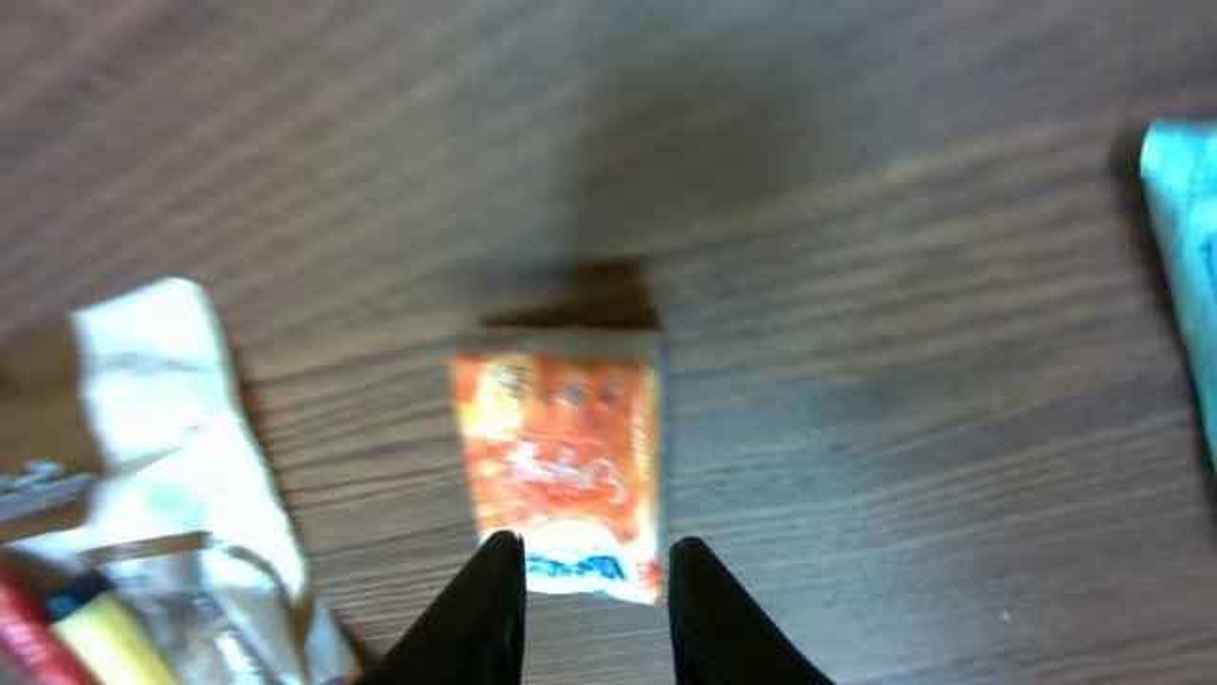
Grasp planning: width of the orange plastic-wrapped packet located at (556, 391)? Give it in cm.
about 5.1 centimeters
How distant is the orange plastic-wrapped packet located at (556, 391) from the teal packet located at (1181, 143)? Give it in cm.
about 14.4 centimeters
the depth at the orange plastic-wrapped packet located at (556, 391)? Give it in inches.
about 6.0 inches
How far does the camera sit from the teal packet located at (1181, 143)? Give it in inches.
about 5.0 inches
